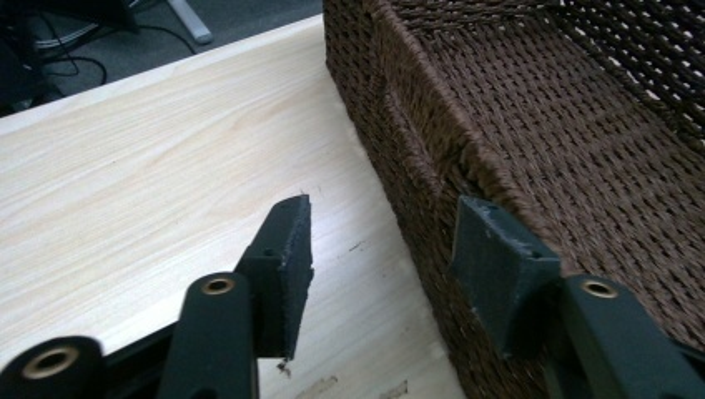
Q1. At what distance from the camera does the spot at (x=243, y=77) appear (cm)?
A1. 33.1 cm

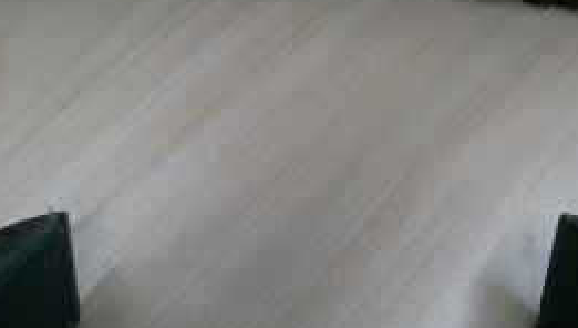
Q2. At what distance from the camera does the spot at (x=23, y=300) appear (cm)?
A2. 6.5 cm

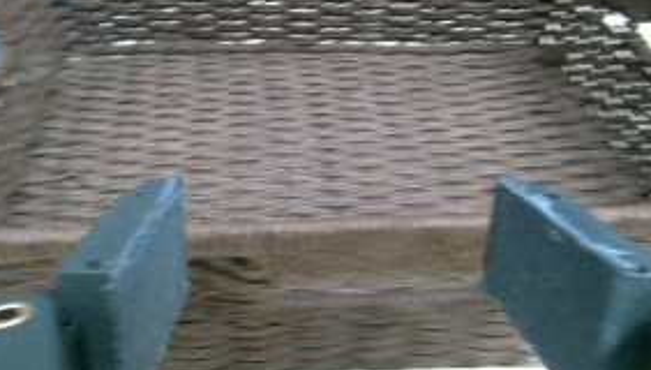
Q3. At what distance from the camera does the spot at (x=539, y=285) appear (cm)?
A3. 8.8 cm

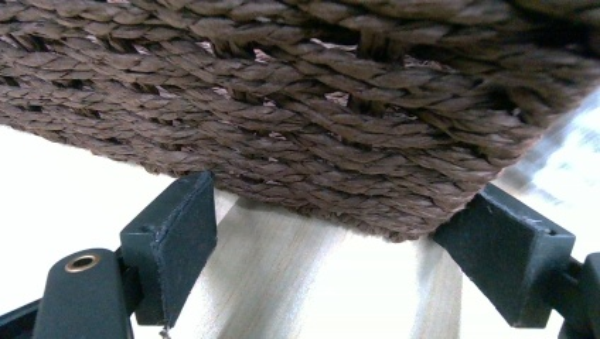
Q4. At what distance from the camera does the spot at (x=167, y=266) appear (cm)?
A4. 6.3 cm

